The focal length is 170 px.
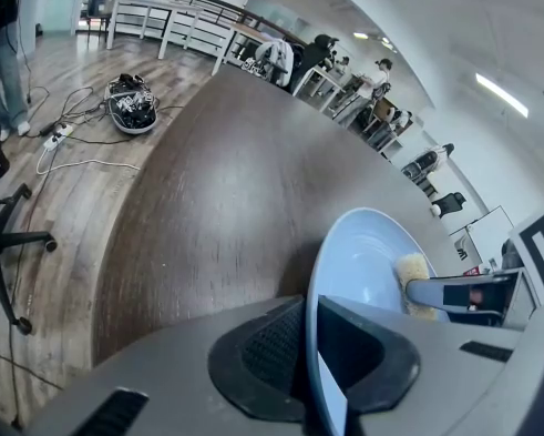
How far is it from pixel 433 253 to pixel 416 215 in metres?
0.123

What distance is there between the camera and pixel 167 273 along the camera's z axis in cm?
9.3

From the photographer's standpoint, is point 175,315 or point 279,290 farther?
point 279,290

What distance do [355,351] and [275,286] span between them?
6.8 centimetres

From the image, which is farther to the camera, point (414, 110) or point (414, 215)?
point (414, 110)

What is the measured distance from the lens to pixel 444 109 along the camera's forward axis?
2350 millimetres

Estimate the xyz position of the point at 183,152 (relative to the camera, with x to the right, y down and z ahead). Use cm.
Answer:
(-8.1, -5.8, 14.2)

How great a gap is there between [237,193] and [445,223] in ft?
13.957

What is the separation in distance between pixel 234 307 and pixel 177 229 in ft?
0.206

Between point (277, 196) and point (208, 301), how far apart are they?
0.357ft

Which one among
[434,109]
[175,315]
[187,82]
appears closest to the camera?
[175,315]

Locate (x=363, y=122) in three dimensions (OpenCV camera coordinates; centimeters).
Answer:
(273.2, -299.8, 423.9)

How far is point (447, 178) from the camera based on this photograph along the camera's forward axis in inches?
95.27

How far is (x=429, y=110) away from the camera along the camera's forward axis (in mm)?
2733

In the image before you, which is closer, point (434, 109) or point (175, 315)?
point (175, 315)

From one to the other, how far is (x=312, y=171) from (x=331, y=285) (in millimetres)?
154

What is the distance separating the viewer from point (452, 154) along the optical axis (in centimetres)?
229.2

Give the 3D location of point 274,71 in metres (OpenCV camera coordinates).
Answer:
(-0.034, -1.250, 1.176)

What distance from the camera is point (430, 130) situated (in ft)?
9.017

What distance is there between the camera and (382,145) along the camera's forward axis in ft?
12.371

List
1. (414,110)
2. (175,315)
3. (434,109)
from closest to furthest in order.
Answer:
1. (175,315)
2. (434,109)
3. (414,110)

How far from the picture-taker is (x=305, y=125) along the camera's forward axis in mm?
299

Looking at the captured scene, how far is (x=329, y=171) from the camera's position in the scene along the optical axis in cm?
24.4
